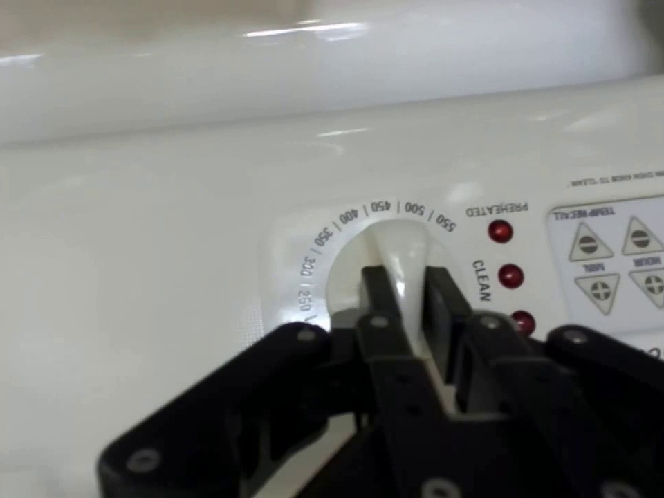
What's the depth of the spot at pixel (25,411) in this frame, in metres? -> Maybe 0.18 metres.
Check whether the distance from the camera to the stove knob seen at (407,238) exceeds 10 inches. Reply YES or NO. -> NO
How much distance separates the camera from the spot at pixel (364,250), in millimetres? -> That's 191 millimetres.
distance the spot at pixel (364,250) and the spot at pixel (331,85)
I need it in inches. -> It comes to 6 inches.
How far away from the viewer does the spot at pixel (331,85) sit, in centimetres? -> It's 32 centimetres away.
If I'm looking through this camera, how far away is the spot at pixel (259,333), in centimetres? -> Somewhere near 19 centimetres.
